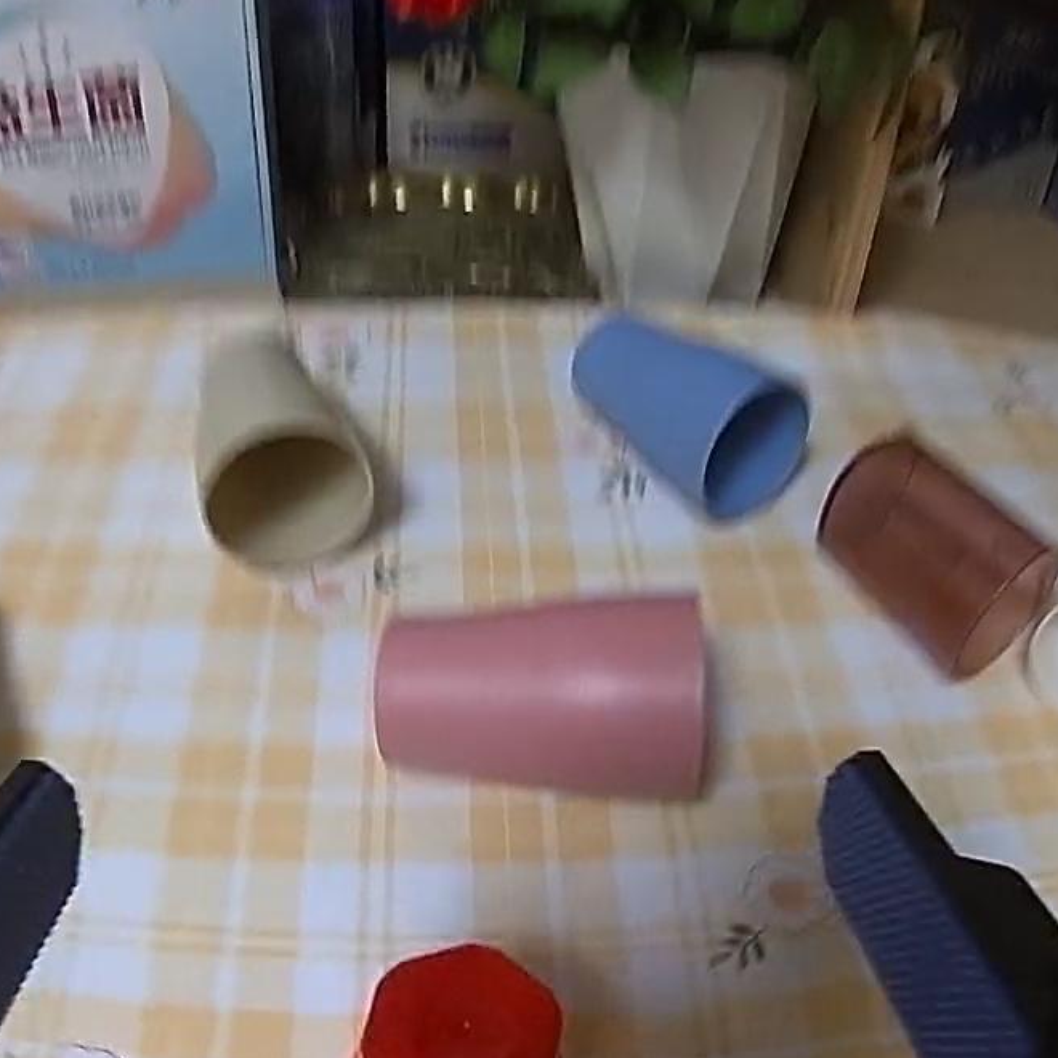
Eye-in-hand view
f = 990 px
Query: If a plate must go to the right of both the brown cup near x=917, y=533 and the boxed product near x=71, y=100 in the image, which one must it go beside, the boxed product or the brown cup near x=917, y=533?
1) the boxed product 2) the brown cup
Result: 2) the brown cup
Query: Does the brown cup near x=917, y=533 fail to be nearer the camera than the boxed product?
1) yes 2) no
Result: 2) no
Query: Does the boxed product fail to be nearer the lens than the pink cup near x=589, y=699?
1) no 2) yes
Result: 2) yes
Query: Panning a tight window horizontally from the boxed product toward the pink cup near x=589, y=699: is that a pan to the left or right?
1) left 2) right
Result: 2) right
Query: From the camera's view, which of left or right makes the statement 'the brown cup near x=917, y=533 lies to the ___ of the pink cup near x=589, y=699' untrue?
1) right 2) left
Result: 2) left
